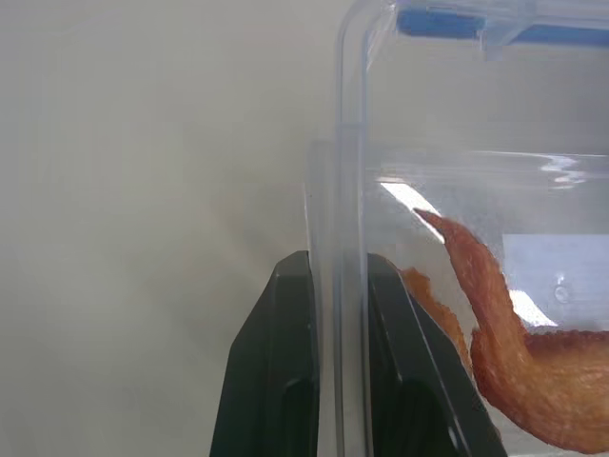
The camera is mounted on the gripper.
how far is the point at (392, 327) from the point at (440, 332) in real life
Use cm.
0.9cm
Could you estimate how far the point at (301, 300) is from the camera? Use cm.
6.8cm
If you measured straight from the point at (526, 385) to the point at (449, 348) with a ruler, what would you get? Use cm.
4.5cm
the point at (392, 327) further than 3.8cm from cam
Reply YES or NO.
YES
